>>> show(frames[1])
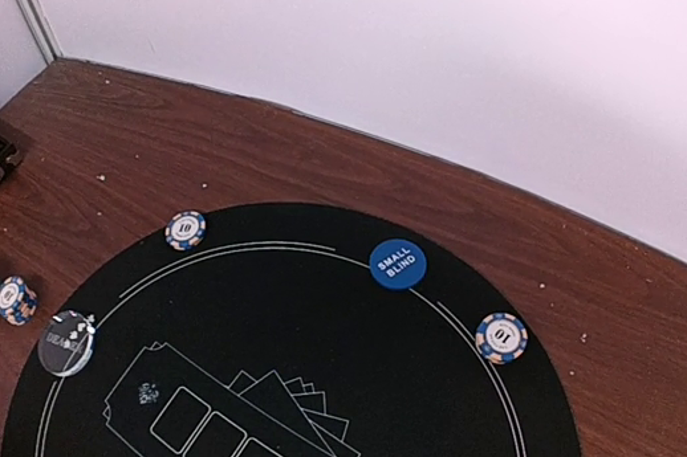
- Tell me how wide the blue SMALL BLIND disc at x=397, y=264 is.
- Probably around 1.9 in.
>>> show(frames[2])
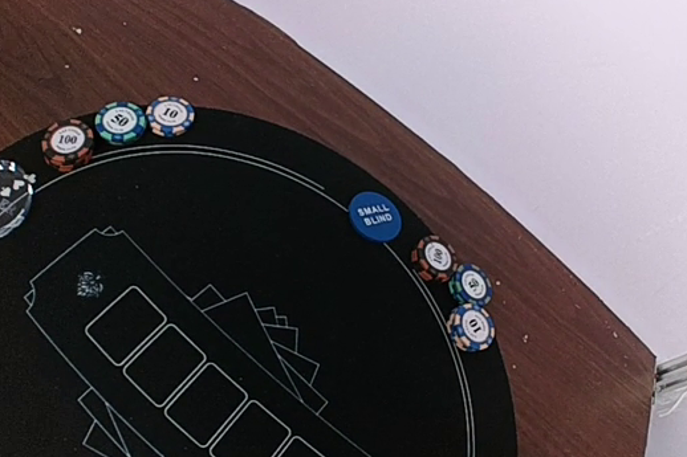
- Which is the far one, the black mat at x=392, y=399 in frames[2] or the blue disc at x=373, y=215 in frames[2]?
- The blue disc.
